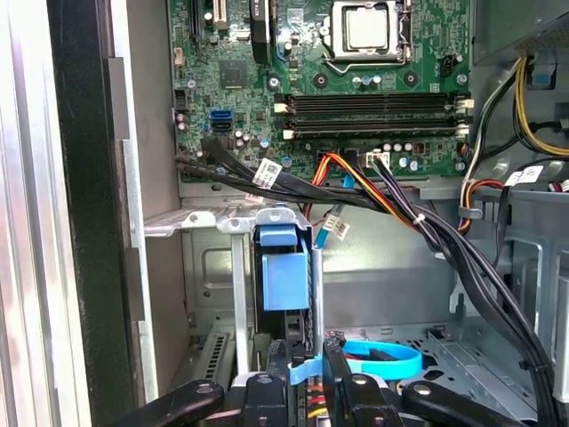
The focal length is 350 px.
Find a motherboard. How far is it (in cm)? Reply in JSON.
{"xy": [300, 80], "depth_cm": 28.7}
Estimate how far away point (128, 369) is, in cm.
14.6
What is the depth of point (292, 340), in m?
0.17
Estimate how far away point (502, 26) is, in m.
0.26
